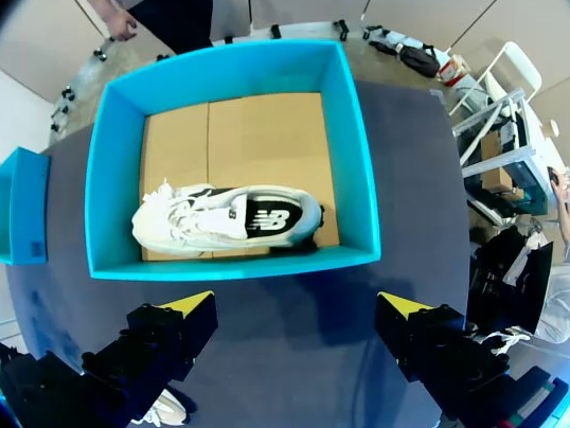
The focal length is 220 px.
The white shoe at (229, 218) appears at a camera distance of 25.5 centimeters.
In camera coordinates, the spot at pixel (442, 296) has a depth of 35.9 centimeters.
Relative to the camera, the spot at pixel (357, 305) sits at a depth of 35.4 centimeters.
